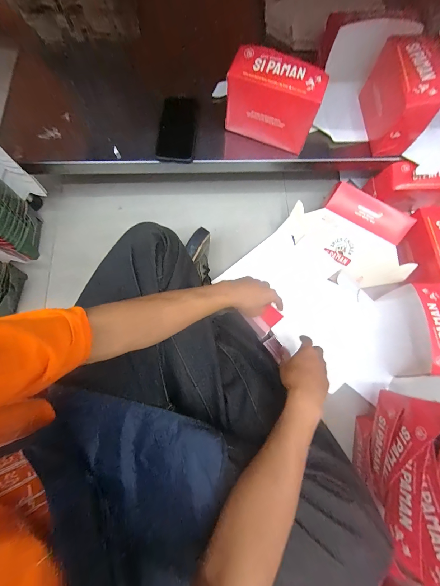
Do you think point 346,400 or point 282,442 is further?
point 346,400

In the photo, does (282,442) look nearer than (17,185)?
Yes

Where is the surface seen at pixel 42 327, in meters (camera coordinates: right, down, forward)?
(-0.178, 0.034, 0.237)

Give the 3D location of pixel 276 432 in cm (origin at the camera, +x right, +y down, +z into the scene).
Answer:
(7.5, 18.6, 31.7)

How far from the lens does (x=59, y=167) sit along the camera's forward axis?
506 millimetres

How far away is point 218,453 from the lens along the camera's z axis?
33.3 cm

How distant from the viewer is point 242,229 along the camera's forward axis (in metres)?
0.606

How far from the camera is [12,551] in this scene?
0.623ft

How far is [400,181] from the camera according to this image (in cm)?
52.9

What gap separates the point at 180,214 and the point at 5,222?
0.377 metres

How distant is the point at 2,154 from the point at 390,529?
90.3cm

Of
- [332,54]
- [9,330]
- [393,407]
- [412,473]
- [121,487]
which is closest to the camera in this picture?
[9,330]

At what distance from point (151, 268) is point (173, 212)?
0.875 ft

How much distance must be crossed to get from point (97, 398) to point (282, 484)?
0.264 m

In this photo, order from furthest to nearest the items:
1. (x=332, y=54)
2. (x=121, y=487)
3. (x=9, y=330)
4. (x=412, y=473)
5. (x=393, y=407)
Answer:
(x=332, y=54), (x=393, y=407), (x=412, y=473), (x=121, y=487), (x=9, y=330)

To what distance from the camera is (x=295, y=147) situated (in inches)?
19.75

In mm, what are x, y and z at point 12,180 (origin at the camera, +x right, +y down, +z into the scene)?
(-443, -240, 507)

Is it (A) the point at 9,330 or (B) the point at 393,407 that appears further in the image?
(B) the point at 393,407

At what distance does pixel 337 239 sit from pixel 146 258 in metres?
0.419

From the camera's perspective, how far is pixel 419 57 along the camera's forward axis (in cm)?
42.2

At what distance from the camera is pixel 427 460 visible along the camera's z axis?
1.073 ft

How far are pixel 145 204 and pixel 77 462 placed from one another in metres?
0.551

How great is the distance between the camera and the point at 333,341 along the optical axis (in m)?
0.547
